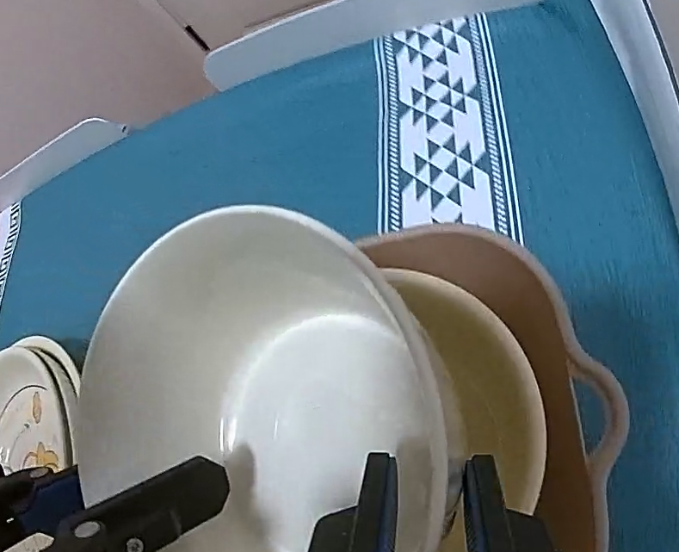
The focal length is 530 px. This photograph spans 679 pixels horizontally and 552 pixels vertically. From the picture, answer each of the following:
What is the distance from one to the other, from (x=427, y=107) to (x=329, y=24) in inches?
3.74

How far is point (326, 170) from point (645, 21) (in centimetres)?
18.6

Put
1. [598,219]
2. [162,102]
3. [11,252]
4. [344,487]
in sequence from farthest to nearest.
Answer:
[162,102] > [11,252] > [598,219] > [344,487]

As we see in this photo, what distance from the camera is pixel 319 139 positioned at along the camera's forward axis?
0.31 meters

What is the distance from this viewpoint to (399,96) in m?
0.30

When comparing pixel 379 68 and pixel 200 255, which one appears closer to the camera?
pixel 200 255

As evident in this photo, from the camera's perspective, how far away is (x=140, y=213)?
1.218 ft

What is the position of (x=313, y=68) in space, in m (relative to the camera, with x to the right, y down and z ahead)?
(-0.021, -0.140, 0.341)

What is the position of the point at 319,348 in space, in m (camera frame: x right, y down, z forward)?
(-0.006, 0.020, 0.151)

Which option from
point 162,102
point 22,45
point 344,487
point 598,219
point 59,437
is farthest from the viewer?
point 162,102

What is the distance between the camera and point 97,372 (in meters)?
0.15

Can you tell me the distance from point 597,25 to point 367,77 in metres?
0.14

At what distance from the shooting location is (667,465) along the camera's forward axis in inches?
6.58

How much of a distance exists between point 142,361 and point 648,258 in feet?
0.66

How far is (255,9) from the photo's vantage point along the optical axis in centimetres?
135.3

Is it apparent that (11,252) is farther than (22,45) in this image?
No

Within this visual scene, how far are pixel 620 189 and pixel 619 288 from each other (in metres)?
0.05

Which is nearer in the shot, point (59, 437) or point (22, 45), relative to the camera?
point (59, 437)

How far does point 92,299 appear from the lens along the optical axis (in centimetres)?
36.7

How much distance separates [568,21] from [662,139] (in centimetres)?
11.2

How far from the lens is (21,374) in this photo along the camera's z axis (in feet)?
1.06

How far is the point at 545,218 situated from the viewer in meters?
0.23

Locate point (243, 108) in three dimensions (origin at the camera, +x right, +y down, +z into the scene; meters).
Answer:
(-0.070, -0.118, 0.359)
